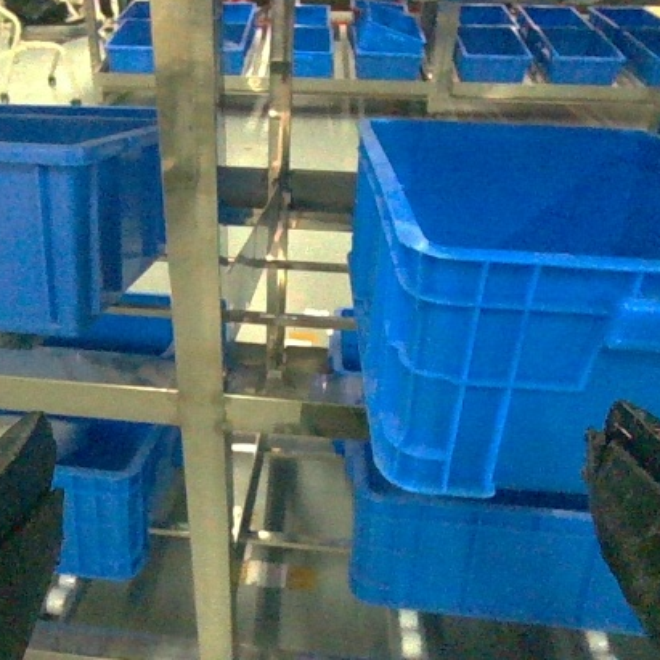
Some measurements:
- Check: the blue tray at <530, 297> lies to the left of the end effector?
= No
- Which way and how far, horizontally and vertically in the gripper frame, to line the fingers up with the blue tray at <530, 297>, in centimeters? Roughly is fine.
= 12 right, then 10 down
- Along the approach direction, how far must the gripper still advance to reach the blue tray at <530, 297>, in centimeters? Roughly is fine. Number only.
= 21
